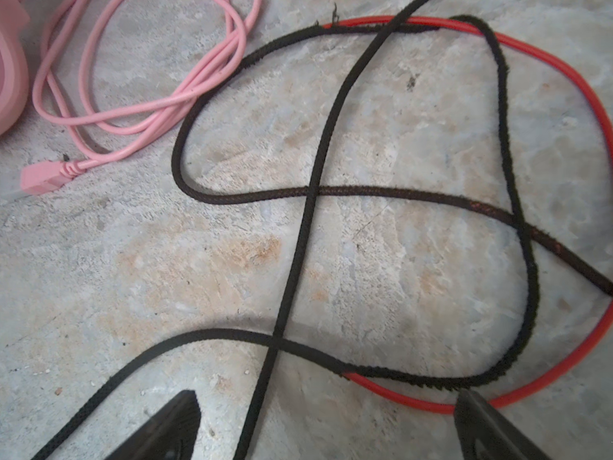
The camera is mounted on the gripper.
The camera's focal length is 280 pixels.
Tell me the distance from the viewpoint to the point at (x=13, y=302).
I'd estimate 163 millimeters.
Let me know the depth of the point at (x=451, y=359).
Approximately 112 millimeters.
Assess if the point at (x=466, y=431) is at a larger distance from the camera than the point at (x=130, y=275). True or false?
false
